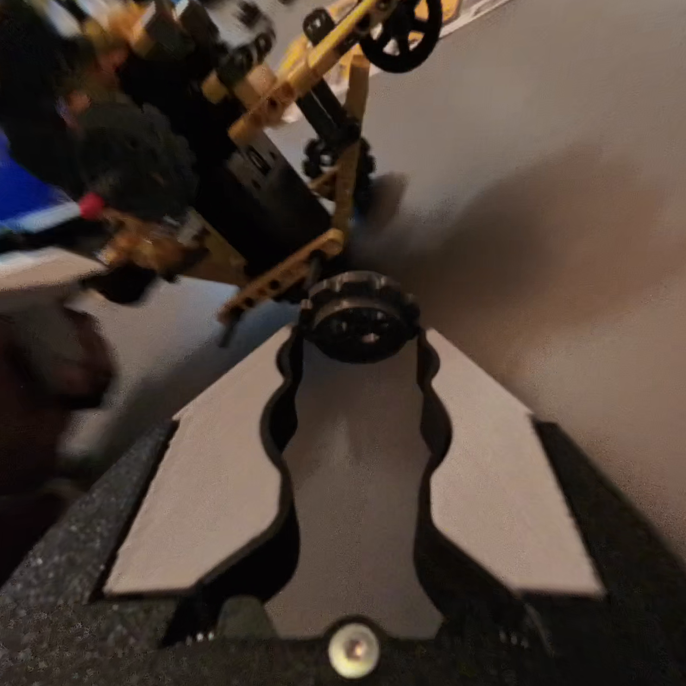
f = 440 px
Of point [648, 70] and the wheel near [359, 322], the one farther from the camera is point [648, 70].
From the viewpoint of this photo, point [208, 83] is 166mm away.
As for point [82, 183] and point [321, 146], the farther away is point [321, 146].
Taking point [420, 566] as the reference, point [351, 98] is farther away by 99mm.
In this image, the depth of point [652, 509] is roughly 115mm.
